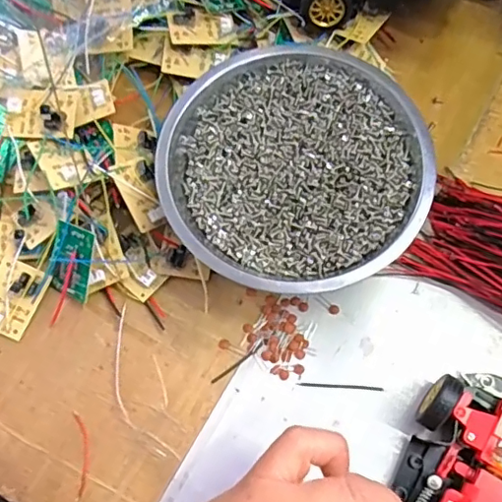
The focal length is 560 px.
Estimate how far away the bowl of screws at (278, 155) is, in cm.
31.9
